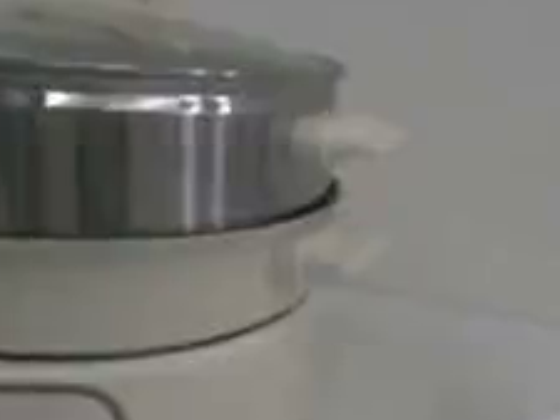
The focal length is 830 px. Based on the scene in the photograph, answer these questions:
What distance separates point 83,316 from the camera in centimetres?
37.9

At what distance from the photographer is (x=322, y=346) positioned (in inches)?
25.03

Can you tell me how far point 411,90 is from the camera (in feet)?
2.309

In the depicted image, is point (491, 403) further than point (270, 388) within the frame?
Yes

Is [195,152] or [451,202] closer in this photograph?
[195,152]

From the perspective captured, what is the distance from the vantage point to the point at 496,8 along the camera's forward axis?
2.172 feet

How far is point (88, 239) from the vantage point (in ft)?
1.205

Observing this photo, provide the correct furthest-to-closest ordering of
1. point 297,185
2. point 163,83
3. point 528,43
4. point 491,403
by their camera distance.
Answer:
point 528,43 > point 491,403 > point 297,185 > point 163,83

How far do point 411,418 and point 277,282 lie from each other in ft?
0.558

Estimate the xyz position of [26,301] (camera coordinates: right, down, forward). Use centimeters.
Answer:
(-10.8, 4.0, 37.4)

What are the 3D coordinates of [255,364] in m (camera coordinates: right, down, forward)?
(-0.012, 0.079, 0.426)

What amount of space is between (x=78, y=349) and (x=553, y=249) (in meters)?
0.440

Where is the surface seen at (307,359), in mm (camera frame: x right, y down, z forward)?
(17, 87, 480)

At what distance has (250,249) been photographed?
1.324 ft

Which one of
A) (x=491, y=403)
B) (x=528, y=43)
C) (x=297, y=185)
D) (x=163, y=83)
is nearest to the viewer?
(x=163, y=83)

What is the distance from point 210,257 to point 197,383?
0.209ft

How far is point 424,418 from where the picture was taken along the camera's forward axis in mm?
531

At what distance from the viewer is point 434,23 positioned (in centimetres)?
68.6

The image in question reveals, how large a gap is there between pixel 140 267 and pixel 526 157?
405 mm

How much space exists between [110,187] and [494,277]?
433mm

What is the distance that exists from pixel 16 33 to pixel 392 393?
32.8 centimetres

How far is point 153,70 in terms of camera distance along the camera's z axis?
36.9 centimetres

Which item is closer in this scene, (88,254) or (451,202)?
(88,254)
